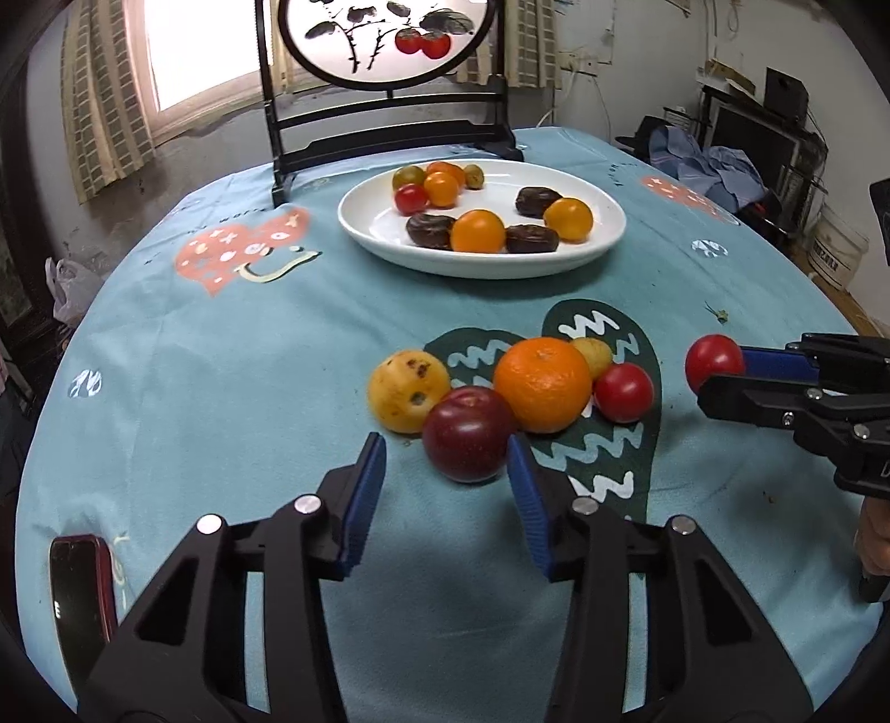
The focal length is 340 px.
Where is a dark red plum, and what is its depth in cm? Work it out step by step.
Position in the image: (469, 434)
Edges: (436, 468), (504, 400)
Size in pixels = sqrt((504 - 436)**2 + (468 - 400)**2) = 96 px
Physical size ~ 3.8 cm
Distance from the camera = focal length * physical size / size in pixels = 340 * 3.8 / 96 = 13.5 cm
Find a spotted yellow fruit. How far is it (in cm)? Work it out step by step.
Position in the image: (407, 390)
Edges: (381, 424), (430, 354)
Size in pixels = sqrt((430 - 381)**2 + (424 - 354)**2) = 85 px
Physical size ~ 3.8 cm
Distance from the camera = focal length * physical size / size in pixels = 340 * 3.8 / 85 = 15.2 cm
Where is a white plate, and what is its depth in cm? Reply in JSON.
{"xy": [589, 253], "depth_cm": 20.2}
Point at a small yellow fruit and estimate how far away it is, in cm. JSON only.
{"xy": [592, 356], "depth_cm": 16.4}
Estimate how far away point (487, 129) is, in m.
0.46
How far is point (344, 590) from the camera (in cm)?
10.6
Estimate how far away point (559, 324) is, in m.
0.21
